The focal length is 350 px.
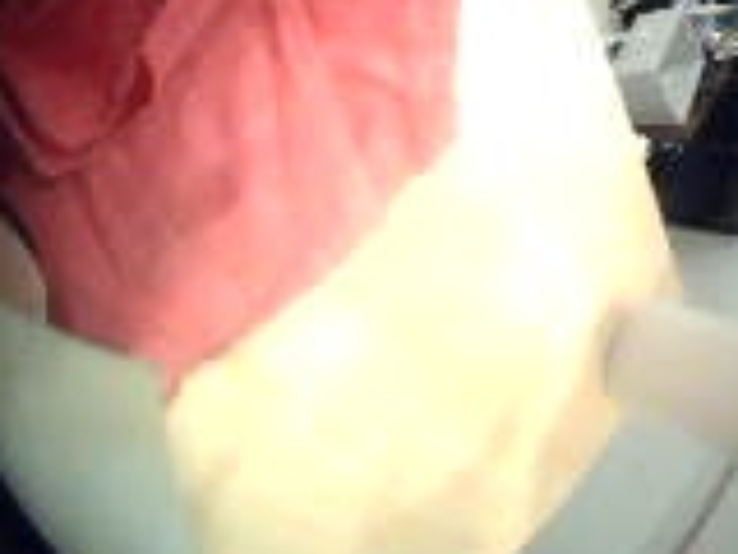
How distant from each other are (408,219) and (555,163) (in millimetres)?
159

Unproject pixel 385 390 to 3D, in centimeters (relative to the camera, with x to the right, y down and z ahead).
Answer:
(0.9, 9.3, 30.5)

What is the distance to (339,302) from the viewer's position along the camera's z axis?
0.27 m

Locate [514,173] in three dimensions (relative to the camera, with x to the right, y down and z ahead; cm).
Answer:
(12.2, -8.6, 27.4)

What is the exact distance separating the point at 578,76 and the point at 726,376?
0.39m

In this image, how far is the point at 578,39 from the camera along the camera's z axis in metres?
0.24

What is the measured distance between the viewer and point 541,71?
248 mm

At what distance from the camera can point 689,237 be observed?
0.93m

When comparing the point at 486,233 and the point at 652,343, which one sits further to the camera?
the point at 652,343

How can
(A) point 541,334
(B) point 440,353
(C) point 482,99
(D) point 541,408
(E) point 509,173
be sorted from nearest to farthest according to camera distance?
(C) point 482,99 → (E) point 509,173 → (B) point 440,353 → (A) point 541,334 → (D) point 541,408

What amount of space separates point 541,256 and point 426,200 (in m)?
0.14

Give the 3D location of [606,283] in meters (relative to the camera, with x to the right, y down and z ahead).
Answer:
(0.275, 0.026, 0.361)

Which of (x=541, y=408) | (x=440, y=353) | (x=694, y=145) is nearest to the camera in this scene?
(x=440, y=353)

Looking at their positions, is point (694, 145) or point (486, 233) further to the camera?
point (694, 145)

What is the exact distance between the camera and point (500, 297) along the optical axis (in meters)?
0.31

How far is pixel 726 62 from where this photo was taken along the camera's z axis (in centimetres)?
72.3

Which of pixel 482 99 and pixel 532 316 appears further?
pixel 532 316

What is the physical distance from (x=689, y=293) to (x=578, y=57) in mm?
1045

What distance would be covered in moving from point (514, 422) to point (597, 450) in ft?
0.76

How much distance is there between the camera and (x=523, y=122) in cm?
26.1

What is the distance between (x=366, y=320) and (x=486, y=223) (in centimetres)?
12.4

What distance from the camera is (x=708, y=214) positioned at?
846 millimetres

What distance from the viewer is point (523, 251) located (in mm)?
305
